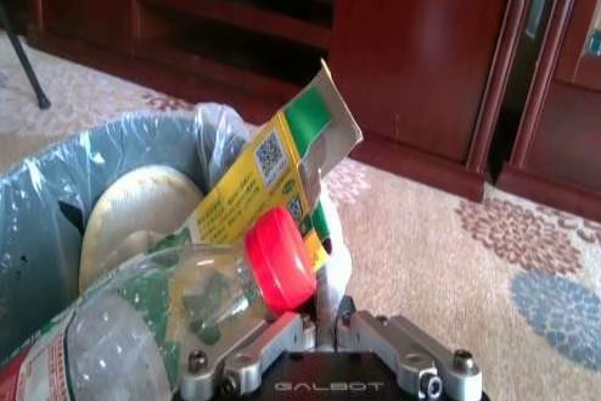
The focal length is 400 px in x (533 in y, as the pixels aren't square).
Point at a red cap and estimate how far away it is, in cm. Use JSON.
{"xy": [279, 257], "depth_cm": 15.9}
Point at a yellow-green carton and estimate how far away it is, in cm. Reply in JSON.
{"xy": [267, 165], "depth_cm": 22.2}
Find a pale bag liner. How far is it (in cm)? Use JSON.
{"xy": [18, 232], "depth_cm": 23.1}
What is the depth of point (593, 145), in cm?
113.5
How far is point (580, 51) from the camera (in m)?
1.086
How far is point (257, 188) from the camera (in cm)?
22.4
